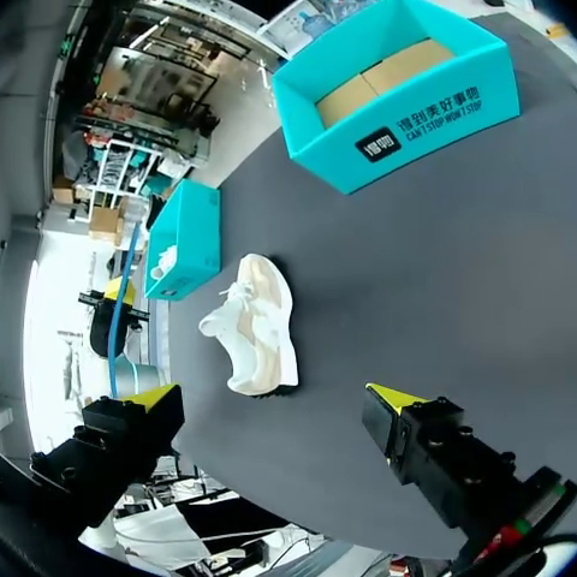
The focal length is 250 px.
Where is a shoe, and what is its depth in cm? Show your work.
Location: (255, 326)
Endpoints: (198, 329), (288, 322)
Apparent size = sqrt((288 - 198)^2 + (329 - 322)^2) = 90 px
True size ≈ 16.6 cm
Depth = focal length * true size / apparent size = 250 * 16.6 / 90 = 46.1 cm
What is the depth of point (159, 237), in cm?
96.8
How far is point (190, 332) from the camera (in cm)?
84.4
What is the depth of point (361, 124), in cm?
25.4
